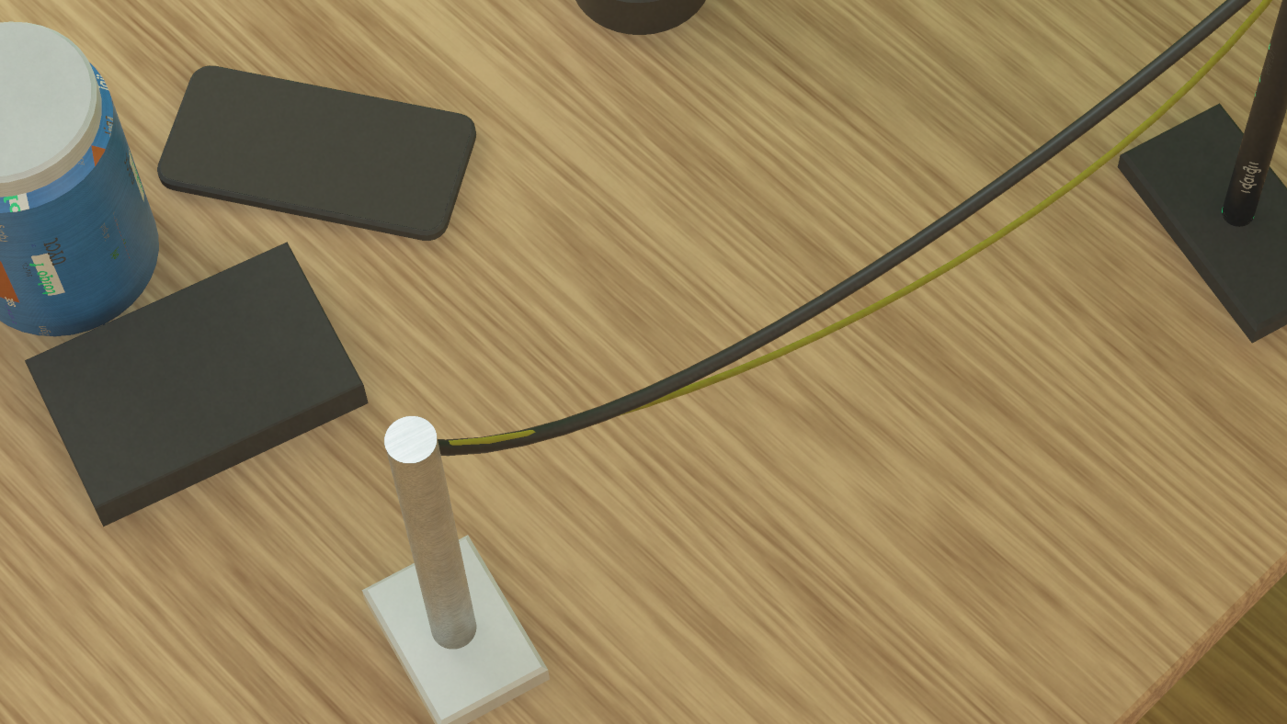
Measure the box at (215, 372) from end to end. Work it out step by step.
True size ~ 12.9 cm
Edges: (64, 443), (328, 320)
Size in the image = sqrt((328 - 64)**2 + (443 - 320)**2) = 291 px
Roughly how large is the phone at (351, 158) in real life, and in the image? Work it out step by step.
True size ~ 14.2 cm
Edges: (173, 123), (462, 181)
Size in the image = sqrt((462 - 173)**2 + (181 - 123)**2) = 295 px
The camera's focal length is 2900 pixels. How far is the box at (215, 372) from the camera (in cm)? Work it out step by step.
Depth = focal length * true size / size in the image = 2900 * 12.9 / 291 = 128.6 cm
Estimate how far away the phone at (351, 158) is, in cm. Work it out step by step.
Depth = focal length * true size / size in the image = 2900 * 14.2 / 295 = 139.6 cm
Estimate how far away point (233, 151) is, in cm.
136.9
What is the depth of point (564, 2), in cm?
141.3
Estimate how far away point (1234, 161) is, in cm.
134.2
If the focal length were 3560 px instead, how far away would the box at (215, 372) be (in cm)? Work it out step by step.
Depth = focal length * true size / size in the image = 3560 * 12.9 / 291 = 157.8 cm
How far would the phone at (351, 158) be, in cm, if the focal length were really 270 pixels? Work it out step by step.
Depth = focal length * true size / size in the image = 270 * 14.2 / 295 = 13.0 cm
